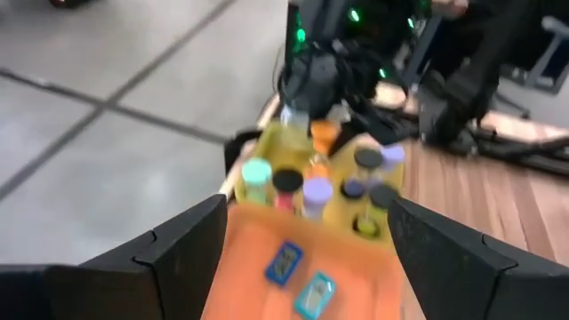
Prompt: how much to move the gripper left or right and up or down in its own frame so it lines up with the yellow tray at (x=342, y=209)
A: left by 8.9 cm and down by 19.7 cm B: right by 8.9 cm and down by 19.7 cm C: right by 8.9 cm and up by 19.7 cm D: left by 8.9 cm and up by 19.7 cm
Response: B

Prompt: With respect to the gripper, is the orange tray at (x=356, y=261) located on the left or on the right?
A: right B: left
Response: A

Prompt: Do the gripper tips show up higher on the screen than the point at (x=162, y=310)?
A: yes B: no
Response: A

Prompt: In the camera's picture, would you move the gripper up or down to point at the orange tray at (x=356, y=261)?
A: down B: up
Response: A

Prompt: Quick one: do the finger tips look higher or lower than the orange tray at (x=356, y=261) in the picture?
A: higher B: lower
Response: A

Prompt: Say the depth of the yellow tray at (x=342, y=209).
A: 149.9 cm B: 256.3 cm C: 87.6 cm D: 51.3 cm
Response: D

